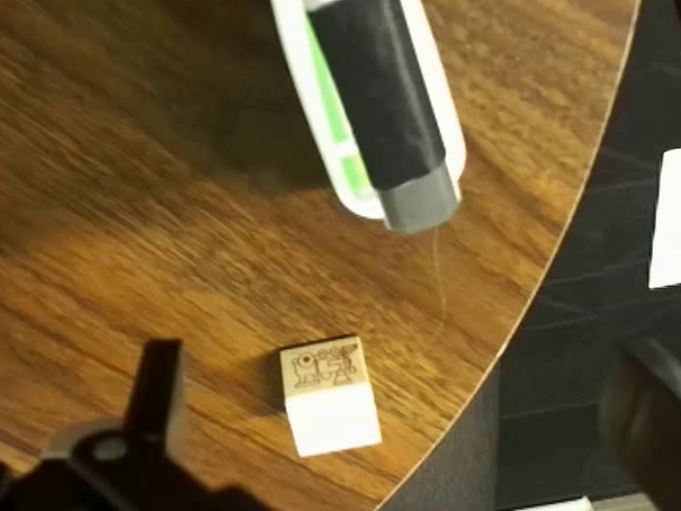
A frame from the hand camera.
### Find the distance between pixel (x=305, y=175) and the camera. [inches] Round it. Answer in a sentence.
Pixel (x=305, y=175) has a depth from the camera of 11 in.

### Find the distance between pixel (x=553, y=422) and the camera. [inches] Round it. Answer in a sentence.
Pixel (x=553, y=422) has a depth from the camera of 73 in.

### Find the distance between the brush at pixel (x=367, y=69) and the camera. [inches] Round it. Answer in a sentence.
The brush at pixel (x=367, y=69) has a depth from the camera of 7 in.

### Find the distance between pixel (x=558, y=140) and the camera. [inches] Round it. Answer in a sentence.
Pixel (x=558, y=140) has a depth from the camera of 11 in.

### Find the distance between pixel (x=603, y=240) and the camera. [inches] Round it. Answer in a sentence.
Pixel (x=603, y=240) has a depth from the camera of 64 in.

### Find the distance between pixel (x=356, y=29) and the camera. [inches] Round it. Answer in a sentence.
Pixel (x=356, y=29) has a depth from the camera of 7 in.

